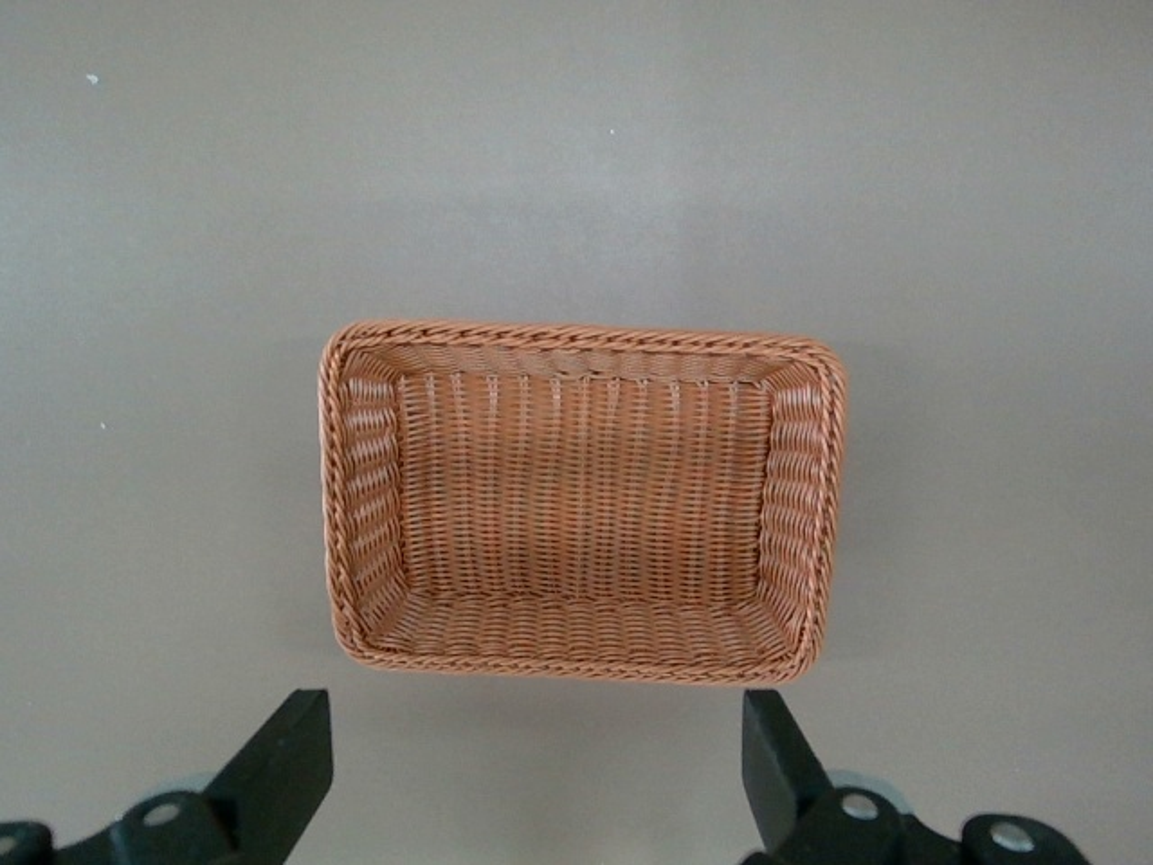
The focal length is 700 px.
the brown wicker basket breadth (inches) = 9.6
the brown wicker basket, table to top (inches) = 2.5
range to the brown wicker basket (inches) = 20.8
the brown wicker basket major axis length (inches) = 13.4
